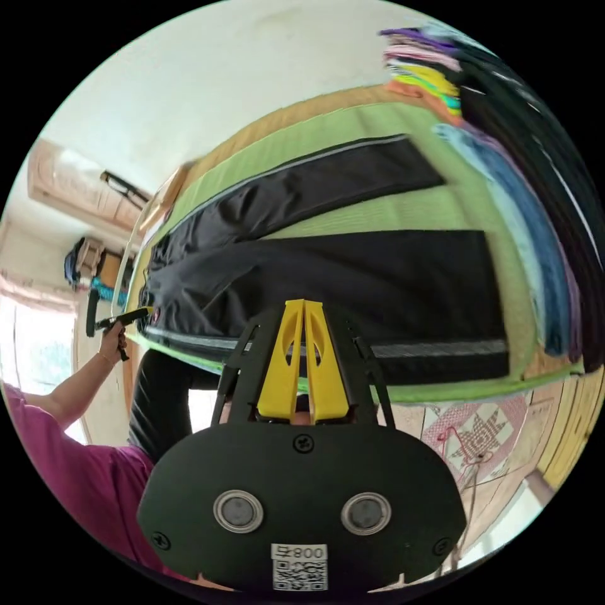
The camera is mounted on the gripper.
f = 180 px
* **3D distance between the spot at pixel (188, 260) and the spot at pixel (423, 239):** 49.5 cm.
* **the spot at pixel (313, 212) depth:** 29.1 cm.
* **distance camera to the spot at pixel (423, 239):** 20.7 cm.
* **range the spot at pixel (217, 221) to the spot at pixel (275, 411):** 48.4 cm.
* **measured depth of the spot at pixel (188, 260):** 38.4 cm.
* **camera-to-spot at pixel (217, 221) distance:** 40.2 cm.
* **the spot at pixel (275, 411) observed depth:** 5.9 cm.
